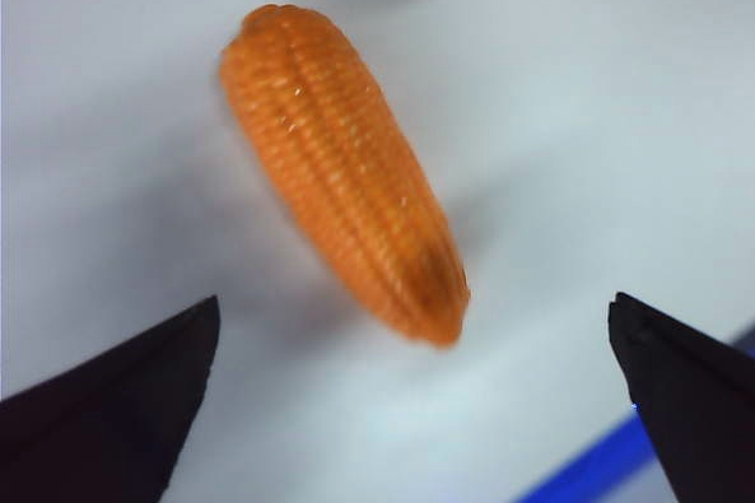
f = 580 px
Determine the axial distance between the fingertips and the corn.
1) 6 cm
2) 3 cm
1
Does aligning the hand with the corn involve moving right?
1) No
2) Yes
1
